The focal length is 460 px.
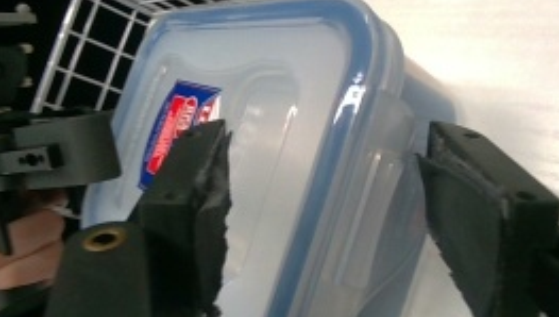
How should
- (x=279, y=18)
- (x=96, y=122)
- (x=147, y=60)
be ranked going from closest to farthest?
(x=279, y=18) < (x=96, y=122) < (x=147, y=60)

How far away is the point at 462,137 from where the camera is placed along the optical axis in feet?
0.302

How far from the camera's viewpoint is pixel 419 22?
0.523ft

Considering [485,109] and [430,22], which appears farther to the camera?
[430,22]

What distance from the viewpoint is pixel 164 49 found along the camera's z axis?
17.9cm

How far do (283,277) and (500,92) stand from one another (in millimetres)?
89

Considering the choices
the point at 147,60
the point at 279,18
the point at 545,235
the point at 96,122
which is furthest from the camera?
the point at 147,60

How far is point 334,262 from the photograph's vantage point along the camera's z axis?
0.291 ft

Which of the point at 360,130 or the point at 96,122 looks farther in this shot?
the point at 96,122

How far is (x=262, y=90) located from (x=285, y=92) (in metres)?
0.012

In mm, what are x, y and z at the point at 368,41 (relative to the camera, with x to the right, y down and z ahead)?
(18, -23, 89)

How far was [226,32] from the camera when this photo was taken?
0.149 meters

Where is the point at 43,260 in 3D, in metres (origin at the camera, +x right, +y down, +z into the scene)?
(-0.112, 0.048, 0.225)

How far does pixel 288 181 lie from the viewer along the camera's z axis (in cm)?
9.6

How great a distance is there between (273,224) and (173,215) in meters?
0.031

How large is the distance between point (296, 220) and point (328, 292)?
15 millimetres

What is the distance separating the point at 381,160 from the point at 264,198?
0.085 feet

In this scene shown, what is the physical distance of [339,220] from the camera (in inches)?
3.42

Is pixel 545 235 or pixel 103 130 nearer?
pixel 545 235

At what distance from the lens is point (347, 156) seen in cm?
8.7

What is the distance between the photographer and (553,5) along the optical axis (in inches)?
4.99

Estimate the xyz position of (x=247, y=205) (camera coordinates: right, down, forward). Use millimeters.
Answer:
(-7, 10, 103)

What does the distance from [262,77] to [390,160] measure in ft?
0.141
